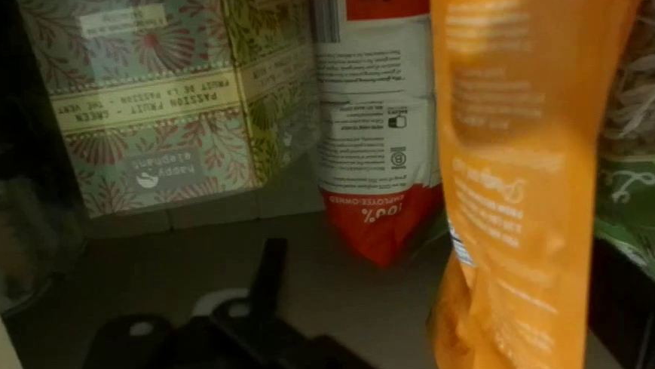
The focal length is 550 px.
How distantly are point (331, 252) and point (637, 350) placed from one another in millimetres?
316

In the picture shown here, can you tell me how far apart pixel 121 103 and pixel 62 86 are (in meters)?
0.023

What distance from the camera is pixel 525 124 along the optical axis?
0.484 feet

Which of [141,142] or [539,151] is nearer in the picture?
[539,151]

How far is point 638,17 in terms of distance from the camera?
0.621ft

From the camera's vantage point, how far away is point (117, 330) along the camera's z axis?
105mm

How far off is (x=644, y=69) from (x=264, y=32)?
14.9 centimetres

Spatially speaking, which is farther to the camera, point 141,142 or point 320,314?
point 320,314

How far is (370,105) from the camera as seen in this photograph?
0.309m

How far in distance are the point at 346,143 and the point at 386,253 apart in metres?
0.080

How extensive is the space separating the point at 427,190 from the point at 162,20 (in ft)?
0.606

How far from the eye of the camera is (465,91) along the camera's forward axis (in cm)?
16.4

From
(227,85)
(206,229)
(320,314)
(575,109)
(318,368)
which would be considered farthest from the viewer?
(206,229)

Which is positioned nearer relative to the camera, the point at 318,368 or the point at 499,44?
the point at 318,368

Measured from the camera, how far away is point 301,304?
0.376 metres

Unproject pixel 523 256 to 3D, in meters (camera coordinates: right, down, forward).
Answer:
(0.056, 0.021, 0.158)

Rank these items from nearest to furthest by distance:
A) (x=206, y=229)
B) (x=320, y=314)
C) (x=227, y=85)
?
(x=227, y=85) < (x=320, y=314) < (x=206, y=229)

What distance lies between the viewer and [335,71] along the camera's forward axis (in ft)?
0.999

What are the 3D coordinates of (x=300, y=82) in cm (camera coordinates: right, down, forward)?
(-1.4, -5.1, 27.7)

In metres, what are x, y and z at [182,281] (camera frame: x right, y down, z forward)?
(-0.114, 0.076, 0.431)

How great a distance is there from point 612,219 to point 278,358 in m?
0.192

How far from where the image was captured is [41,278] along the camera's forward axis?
226 mm

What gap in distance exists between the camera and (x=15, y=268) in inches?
8.53
